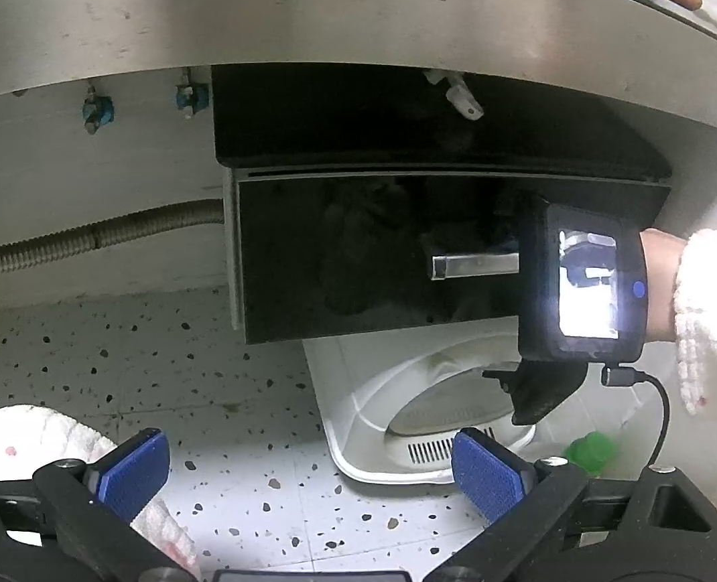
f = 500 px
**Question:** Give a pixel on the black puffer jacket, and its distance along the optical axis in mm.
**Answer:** not found

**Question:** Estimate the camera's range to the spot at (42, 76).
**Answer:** 195 mm

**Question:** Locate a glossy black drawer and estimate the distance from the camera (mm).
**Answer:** (380, 260), 439 mm

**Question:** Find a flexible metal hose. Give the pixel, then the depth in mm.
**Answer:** (79, 246), 620 mm

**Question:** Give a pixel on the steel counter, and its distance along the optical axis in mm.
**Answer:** (246, 19), 210 mm

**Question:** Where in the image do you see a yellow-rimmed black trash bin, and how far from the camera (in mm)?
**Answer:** no yellow-rimmed black trash bin in this image

